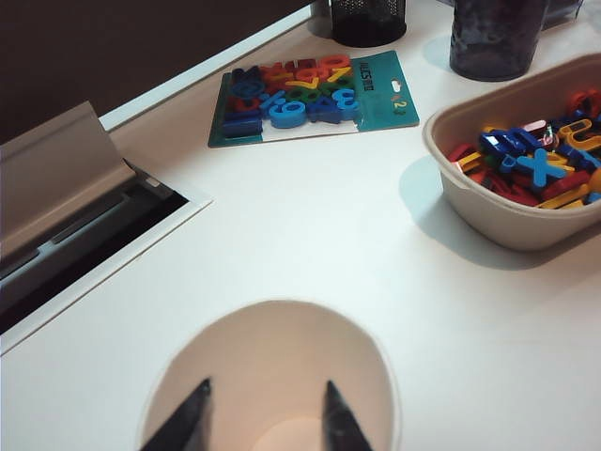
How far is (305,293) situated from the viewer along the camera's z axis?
24.8 centimetres

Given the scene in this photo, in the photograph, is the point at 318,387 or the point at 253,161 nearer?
the point at 318,387

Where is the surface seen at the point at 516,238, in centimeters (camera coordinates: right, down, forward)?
(11.6, 0.6, 23.9)

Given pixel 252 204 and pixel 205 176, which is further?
pixel 205 176

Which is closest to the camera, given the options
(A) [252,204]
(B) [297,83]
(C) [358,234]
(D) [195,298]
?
(D) [195,298]

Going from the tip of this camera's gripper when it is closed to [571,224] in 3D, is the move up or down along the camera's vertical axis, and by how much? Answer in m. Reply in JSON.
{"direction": "up", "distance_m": 0.039}

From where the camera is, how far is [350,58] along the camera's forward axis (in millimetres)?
443

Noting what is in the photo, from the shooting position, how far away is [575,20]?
1.471ft

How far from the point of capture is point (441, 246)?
0.858 ft

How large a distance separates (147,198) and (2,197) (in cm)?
9.7

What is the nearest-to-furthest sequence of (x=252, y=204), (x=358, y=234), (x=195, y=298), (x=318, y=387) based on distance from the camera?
(x=318, y=387) → (x=195, y=298) → (x=358, y=234) → (x=252, y=204)

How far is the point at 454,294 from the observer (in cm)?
23.8

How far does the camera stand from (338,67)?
16.11 inches

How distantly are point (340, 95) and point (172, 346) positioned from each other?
0.816 feet

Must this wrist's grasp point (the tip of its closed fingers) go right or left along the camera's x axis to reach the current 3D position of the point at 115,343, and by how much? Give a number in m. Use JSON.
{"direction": "left", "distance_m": 0.098}

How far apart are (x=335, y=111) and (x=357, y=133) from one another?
2.8 cm

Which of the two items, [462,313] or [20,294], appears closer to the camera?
[462,313]

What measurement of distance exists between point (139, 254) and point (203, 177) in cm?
8.2

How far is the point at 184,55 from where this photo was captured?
41.0cm

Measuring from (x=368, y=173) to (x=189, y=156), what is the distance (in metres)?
0.150

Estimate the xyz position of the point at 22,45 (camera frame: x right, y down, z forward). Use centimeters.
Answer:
(-20.4, -12.9, 30.3)

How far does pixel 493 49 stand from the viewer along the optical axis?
1.194 ft

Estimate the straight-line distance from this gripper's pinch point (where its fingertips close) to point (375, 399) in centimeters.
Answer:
5.1

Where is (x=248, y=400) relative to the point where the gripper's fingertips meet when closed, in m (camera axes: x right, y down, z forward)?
(-0.014, 0.029, 0.070)

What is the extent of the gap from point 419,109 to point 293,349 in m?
0.276

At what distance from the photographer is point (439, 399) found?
7.86 inches

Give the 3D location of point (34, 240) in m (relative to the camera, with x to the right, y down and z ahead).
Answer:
(-0.196, 0.010, 0.307)
